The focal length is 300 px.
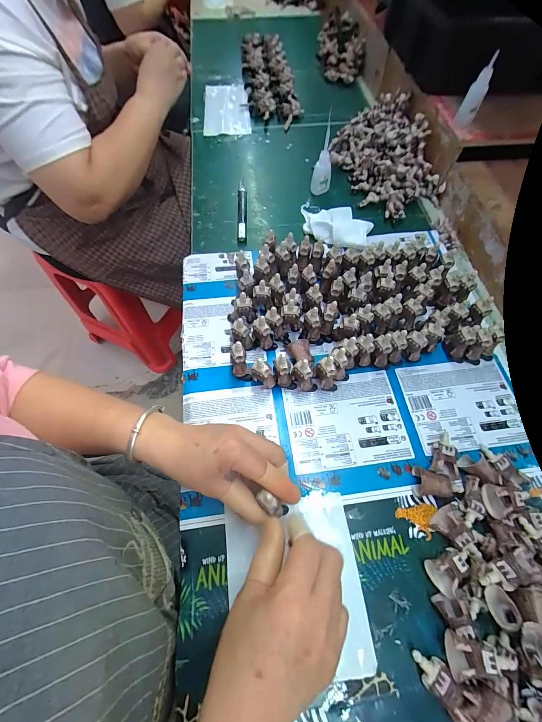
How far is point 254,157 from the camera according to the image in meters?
0.576

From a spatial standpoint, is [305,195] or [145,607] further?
[305,195]

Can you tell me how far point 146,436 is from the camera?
0.904 feet

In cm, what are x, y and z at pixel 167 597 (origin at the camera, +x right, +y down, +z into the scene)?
(-8.9, 20.4, 25.8)

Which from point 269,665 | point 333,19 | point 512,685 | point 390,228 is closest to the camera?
point 269,665

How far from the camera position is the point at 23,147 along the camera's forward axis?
0.453 meters

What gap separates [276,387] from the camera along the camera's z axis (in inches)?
14.51

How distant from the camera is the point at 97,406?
11.50 inches

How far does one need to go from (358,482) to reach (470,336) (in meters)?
0.216

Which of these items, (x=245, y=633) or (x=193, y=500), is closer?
(x=245, y=633)

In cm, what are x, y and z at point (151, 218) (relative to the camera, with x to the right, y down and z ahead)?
(-27.6, -32.9, 69.1)

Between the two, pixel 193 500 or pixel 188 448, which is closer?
pixel 188 448

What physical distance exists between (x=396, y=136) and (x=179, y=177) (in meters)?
0.476

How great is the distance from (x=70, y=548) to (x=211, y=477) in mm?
112

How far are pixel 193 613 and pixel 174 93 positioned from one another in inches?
30.62

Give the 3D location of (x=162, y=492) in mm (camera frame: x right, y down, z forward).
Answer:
(-138, 168, 382)

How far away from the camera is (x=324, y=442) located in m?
0.341

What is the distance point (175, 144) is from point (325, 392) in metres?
0.723

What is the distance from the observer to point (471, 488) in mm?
308

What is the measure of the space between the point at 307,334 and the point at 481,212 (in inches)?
12.77

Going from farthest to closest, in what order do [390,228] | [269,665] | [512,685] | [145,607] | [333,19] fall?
[333,19], [390,228], [512,685], [145,607], [269,665]

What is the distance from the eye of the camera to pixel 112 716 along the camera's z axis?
0.513 ft

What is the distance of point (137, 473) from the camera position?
40.0 centimetres
